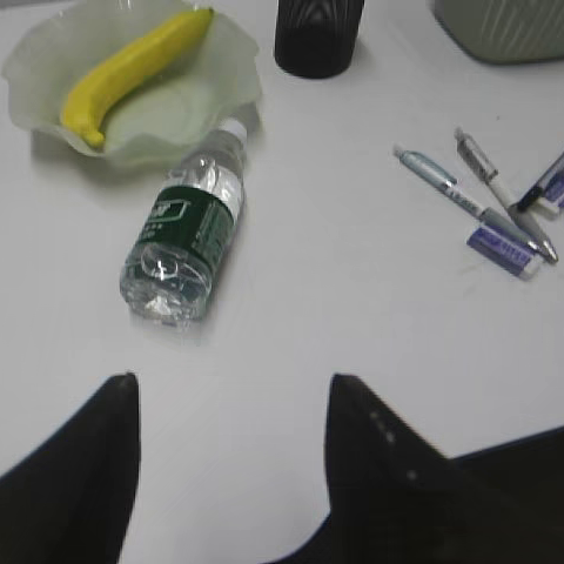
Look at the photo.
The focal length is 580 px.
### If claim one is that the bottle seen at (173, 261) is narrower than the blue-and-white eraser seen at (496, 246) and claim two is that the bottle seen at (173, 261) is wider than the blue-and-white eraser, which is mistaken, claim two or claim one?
Claim one.

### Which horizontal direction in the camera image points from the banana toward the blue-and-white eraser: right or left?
Right.

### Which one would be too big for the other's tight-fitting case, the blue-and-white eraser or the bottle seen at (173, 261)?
The bottle.

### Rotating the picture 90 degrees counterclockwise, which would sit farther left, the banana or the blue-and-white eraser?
The banana.

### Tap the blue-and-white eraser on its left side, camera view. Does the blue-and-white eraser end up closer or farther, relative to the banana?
Farther.

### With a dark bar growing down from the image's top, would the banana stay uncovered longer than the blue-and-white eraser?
No.

